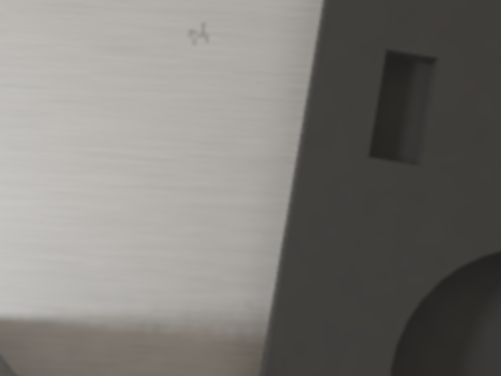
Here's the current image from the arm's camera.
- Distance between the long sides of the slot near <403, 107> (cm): 0.9
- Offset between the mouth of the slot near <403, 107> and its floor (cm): 0.4
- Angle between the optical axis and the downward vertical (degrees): 7
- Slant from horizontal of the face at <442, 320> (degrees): 0
